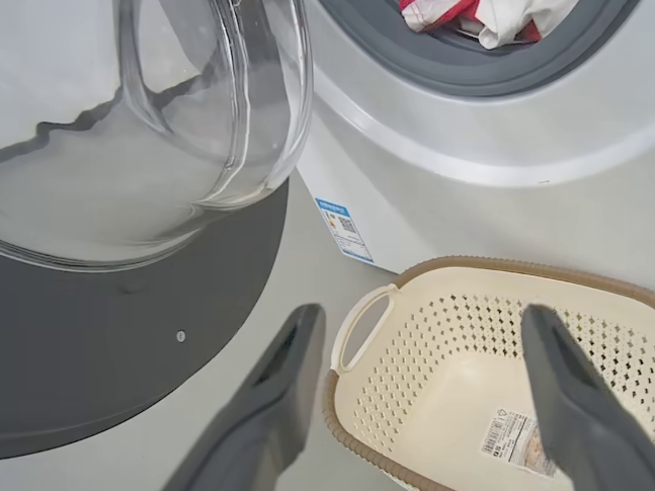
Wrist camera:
Measure the surface at column 360, row 9 to the surface at column 594, row 267, straight line. Reply in plain English.
Answer:
Straight-line distance, the surface at column 360, row 9 to the surface at column 594, row 267: 0.318 m.
Is the surface at column 628, row 4 nearer the camera than the surface at column 495, row 475, or is it the reverse? Reply in plain English.
Answer:
Of the two, the surface at column 628, row 4 and the surface at column 495, row 475, the one nearest the camera is the surface at column 628, row 4.
Measured from the camera, is the surface at column 125, row 442 farther than the surface at column 360, row 9? (yes/no)
Answer:
Yes
Is the surface at column 499, row 477 farther from the camera than the surface at column 584, row 173, or is it the other way around? Reply in plain English.
Answer:
Seen from the camera, of the surface at column 499, row 477 and the surface at column 584, row 173 the further one is the surface at column 499, row 477.
Check: the surface at column 594, row 267 nearer than 0.8 m to camera? (yes/no)
Answer:
Yes
Give an estimate of the distance between the surface at column 584, row 173 and the surface at column 628, row 4. Reply in plain English.
Answer:
In the real scene, the surface at column 584, row 173 and the surface at column 628, row 4 are separated by 0.129 m, point to point.
